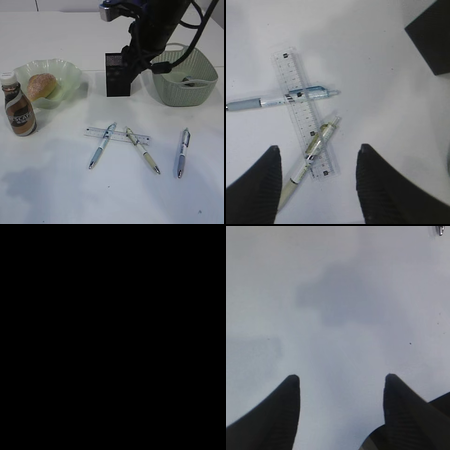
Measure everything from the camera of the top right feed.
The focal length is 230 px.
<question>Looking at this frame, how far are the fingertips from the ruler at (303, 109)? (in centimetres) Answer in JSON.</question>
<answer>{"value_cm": 17.0}</answer>
